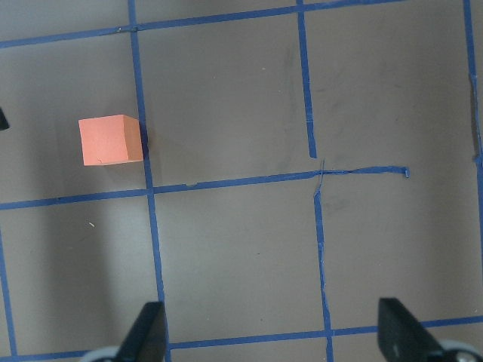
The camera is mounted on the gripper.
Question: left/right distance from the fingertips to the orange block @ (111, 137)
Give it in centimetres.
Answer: Left: 18.5 cm

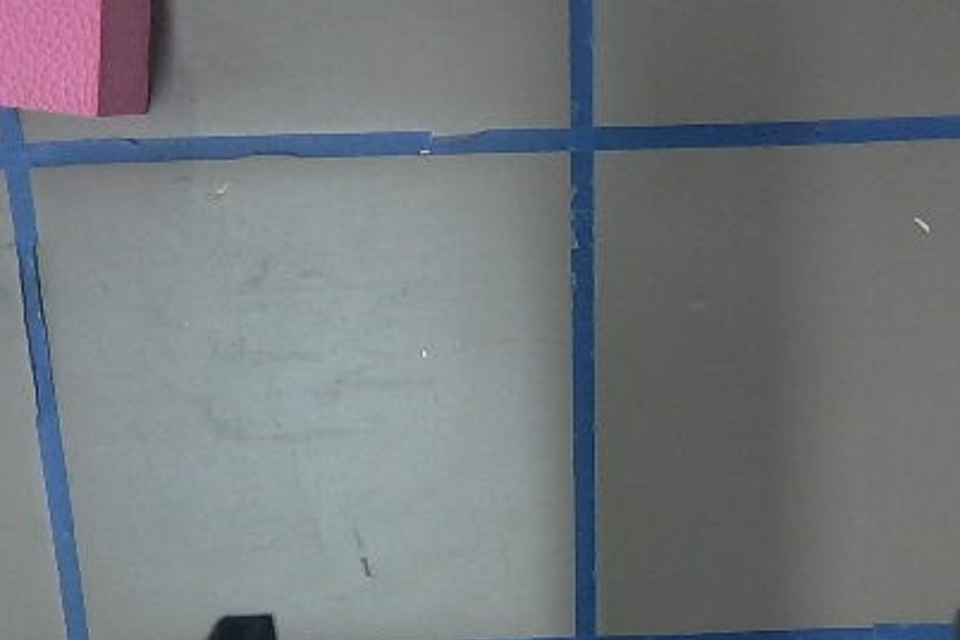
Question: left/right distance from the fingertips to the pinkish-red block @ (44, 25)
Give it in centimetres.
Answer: Left: 19.4 cm

